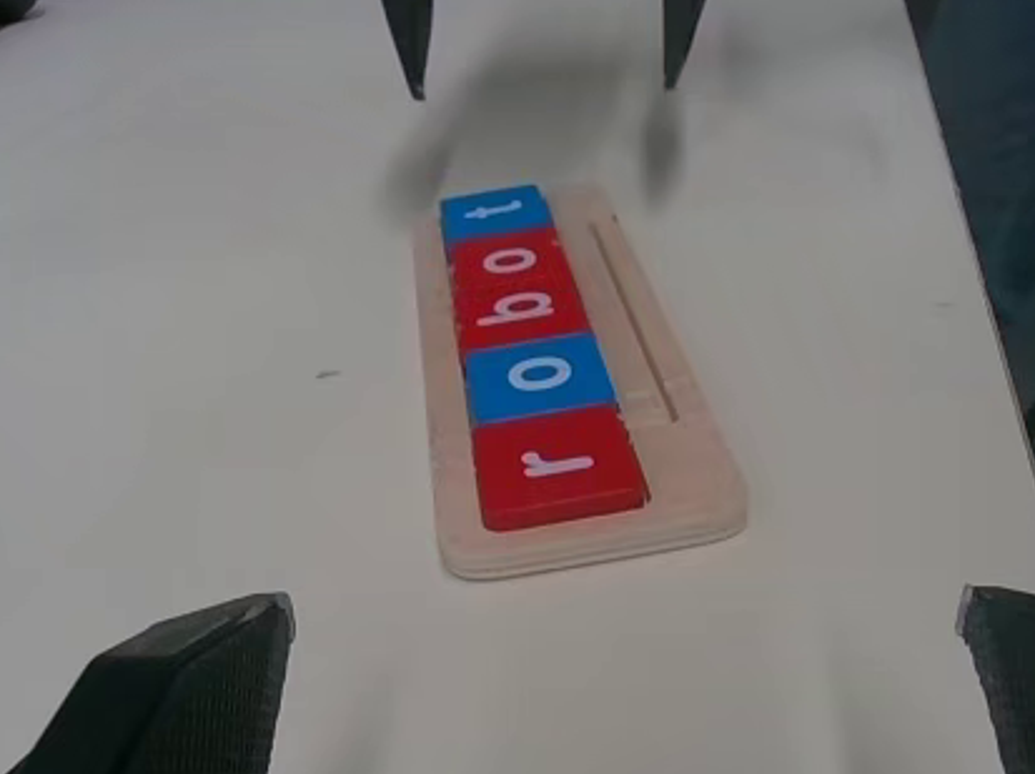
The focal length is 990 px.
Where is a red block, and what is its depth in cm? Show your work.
Pixel: (560, 467)
Opposite edges: (478, 480), (634, 456)
Apparent size = √((634 − 478)² + (480 − 456)²) = 158 px
True size ≈ 3.3 cm
Depth = focal length × true size ÷ apparent size = 990 × 3.3 ÷ 158 = 20.7 cm
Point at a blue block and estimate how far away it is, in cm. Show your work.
Pixel: (550, 376)
Opposite edges: (470, 388), (604, 367)
Apparent size = √((604 − 470)² + (388 − 367)²) = 136 px
True size ≈ 3.1 cm
Depth = focal length × true size ÷ apparent size = 990 × 3.1 ÷ 136 = 22.6 cm
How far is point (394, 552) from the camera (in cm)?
20.3
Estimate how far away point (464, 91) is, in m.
0.395
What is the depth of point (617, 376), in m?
0.236
